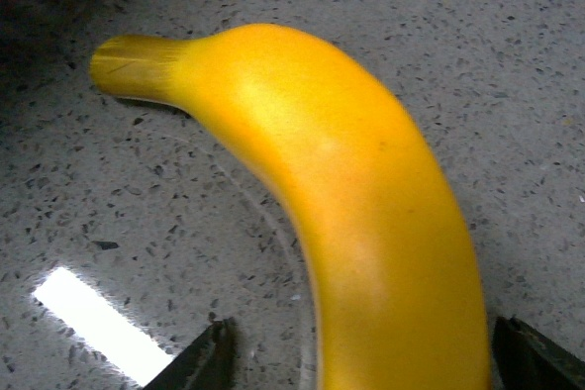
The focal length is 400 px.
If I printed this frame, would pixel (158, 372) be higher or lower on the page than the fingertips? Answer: lower
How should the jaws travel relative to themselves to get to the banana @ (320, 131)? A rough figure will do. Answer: 0 inches left, 2 inches up, 0 inches forward
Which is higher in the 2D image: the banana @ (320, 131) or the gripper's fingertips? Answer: the banana @ (320, 131)
